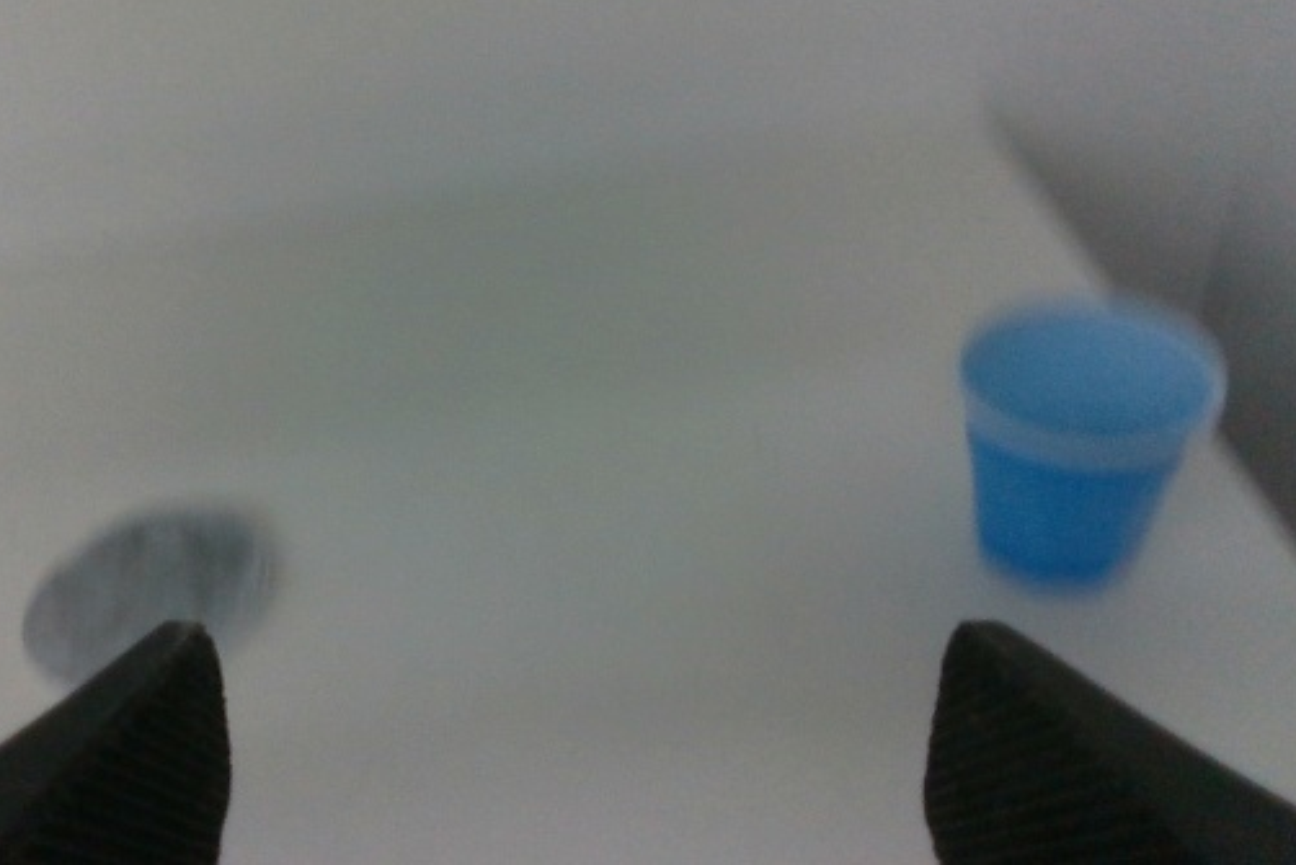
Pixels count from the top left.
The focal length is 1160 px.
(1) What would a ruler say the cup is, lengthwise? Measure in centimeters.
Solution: About 8.7 cm.
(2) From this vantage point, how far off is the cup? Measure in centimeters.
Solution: I'd say 35.8 cm.
